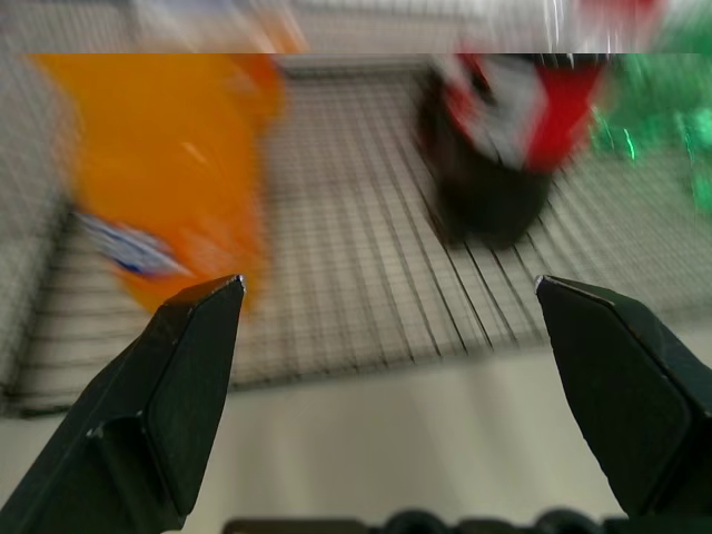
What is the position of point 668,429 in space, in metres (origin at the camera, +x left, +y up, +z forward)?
(-0.046, -0.024, 0.063)

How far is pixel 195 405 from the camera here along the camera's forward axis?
7.4 cm

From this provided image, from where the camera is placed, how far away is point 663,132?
0.285 meters

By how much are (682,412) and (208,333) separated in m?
0.077

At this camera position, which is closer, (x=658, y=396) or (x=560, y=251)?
(x=658, y=396)

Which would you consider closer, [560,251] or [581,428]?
[581,428]

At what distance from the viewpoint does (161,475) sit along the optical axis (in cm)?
6.4

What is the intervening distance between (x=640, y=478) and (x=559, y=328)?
0.114ft

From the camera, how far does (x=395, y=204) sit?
0.308m

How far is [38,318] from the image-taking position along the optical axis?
0.747 feet

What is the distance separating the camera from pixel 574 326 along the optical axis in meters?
0.090

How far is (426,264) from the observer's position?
273 millimetres

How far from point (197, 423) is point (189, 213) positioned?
0.098m

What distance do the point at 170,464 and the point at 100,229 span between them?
0.405 ft

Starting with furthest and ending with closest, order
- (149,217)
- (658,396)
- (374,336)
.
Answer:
(374,336)
(149,217)
(658,396)

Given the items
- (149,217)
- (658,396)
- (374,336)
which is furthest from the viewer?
(374,336)

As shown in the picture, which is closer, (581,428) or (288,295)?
(581,428)

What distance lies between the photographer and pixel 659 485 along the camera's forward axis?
65mm

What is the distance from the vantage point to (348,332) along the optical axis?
0.787ft

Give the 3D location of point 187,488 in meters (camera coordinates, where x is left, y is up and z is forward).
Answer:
(0.027, -0.036, 0.070)

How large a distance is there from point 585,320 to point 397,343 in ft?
0.511

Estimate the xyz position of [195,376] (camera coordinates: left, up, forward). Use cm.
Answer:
(2.7, -1.8, 7.4)

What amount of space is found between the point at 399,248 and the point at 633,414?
0.215 metres
